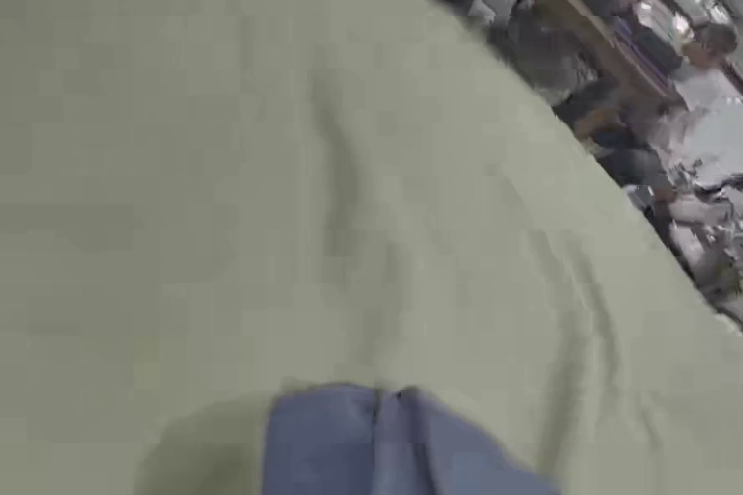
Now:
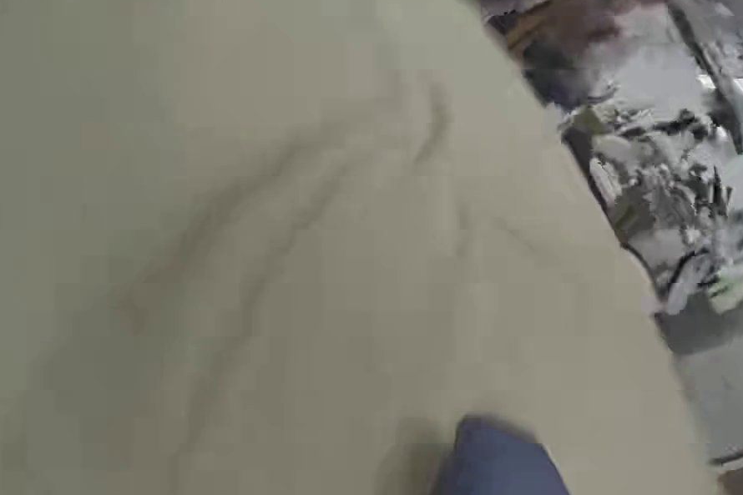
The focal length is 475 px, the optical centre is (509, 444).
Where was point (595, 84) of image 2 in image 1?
[668, 158]
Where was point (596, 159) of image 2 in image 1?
[674, 223]
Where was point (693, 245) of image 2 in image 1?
out of view
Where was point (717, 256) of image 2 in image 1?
out of view
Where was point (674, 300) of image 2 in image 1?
out of view
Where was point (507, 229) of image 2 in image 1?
[642, 409]
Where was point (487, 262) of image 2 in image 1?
[636, 459]
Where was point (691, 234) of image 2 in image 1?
out of view
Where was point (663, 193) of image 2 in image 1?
out of view
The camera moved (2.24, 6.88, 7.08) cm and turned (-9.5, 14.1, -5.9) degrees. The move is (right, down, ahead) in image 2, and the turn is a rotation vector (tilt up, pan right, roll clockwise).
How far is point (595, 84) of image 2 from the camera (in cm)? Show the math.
In image 1: (668, 158)
Lens distortion: too large to triangulate
Depth by eye ≈ 176.4 cm
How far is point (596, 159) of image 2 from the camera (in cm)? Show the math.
In image 1: (674, 223)
Lens distortion: too large to triangulate
Depth by eye ≈ 315.4 cm
